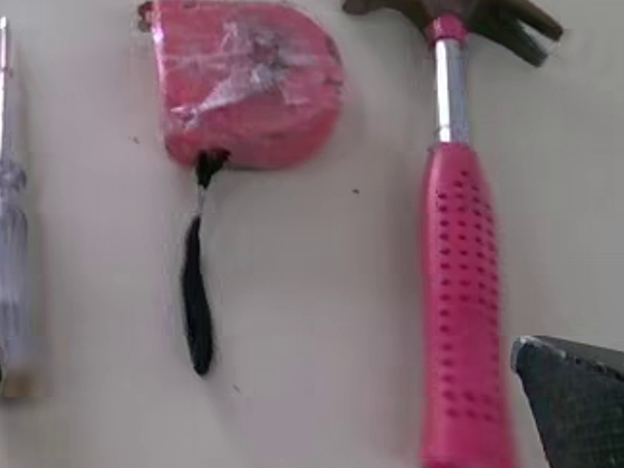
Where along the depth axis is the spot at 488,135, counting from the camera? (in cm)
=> Around 25.1 centimetres.
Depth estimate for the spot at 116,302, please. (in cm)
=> Around 19.6 centimetres.
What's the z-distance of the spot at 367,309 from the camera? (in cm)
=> Around 21.2 centimetres.
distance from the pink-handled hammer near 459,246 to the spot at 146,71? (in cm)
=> Around 11.1 centimetres.
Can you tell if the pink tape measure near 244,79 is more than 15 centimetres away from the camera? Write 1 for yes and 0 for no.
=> 1
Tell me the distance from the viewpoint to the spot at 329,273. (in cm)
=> Around 21.6 centimetres.
